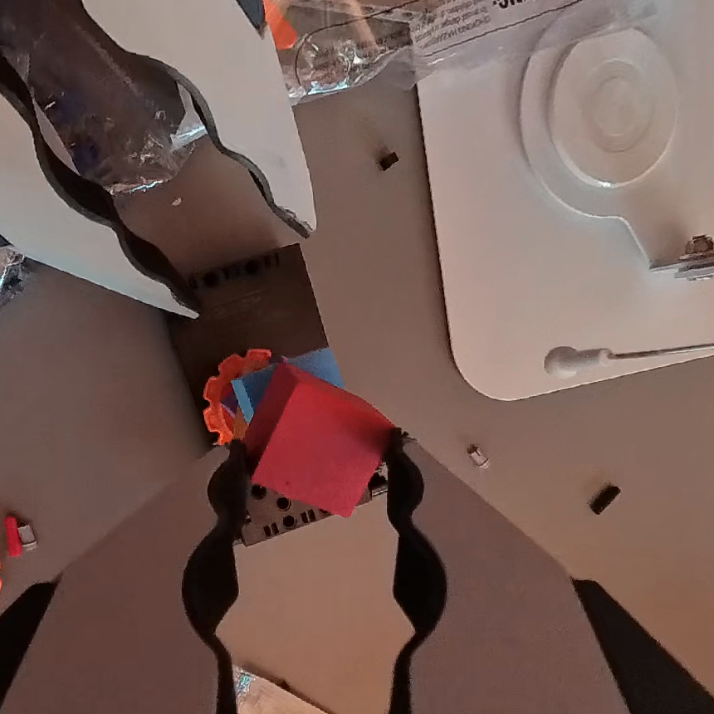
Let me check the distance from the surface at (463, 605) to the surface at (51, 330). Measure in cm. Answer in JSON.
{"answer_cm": 22.3}
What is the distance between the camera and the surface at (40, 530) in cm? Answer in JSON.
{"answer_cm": 25.3}
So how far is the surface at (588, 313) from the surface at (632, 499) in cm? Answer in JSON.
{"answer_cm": 9.7}
